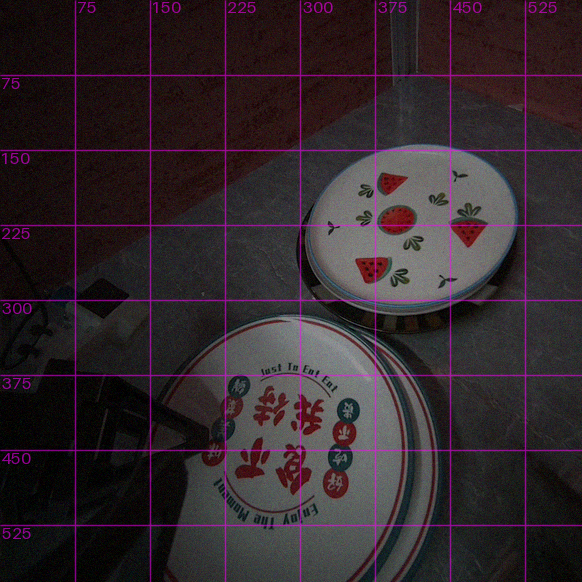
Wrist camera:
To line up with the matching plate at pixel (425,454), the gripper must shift right.
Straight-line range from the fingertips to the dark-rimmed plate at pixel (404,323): 20.0 centimeters.
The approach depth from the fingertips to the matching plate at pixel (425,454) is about 8.9 centimeters.
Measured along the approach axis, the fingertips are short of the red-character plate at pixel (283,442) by 11.3 centimeters.
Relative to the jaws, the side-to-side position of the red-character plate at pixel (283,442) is 4.5 centimeters left.
